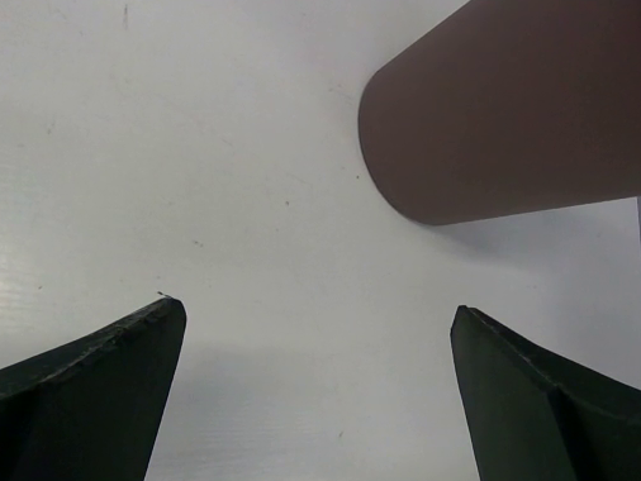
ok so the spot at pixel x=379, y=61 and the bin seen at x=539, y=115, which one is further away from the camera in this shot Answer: The spot at pixel x=379, y=61.
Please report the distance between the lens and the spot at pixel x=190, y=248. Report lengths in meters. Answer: About 0.324 m.
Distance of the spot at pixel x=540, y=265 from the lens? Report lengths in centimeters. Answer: About 55.1 cm.
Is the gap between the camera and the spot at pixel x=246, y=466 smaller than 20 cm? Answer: No.
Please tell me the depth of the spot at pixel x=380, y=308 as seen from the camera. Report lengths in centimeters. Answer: About 40.7 cm.
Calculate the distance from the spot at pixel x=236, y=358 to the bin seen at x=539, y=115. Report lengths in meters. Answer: About 0.238 m.
